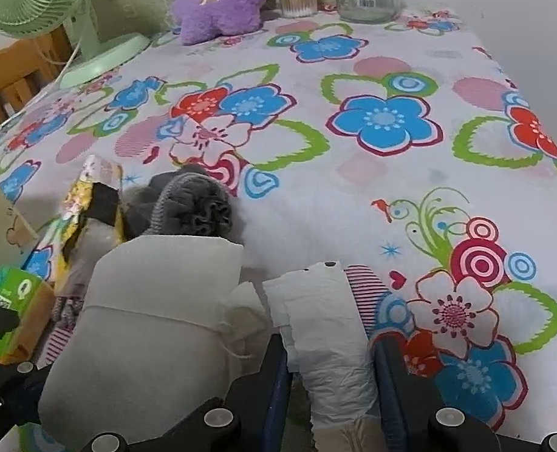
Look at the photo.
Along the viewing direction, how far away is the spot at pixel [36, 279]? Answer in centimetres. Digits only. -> 17.0
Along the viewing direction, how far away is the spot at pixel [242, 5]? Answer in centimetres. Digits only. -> 44.4
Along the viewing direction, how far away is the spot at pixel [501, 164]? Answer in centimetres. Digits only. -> 19.9
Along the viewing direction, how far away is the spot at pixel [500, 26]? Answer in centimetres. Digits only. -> 49.1
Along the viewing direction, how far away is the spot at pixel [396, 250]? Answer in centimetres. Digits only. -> 17.0
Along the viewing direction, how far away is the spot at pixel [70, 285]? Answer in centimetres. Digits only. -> 17.0
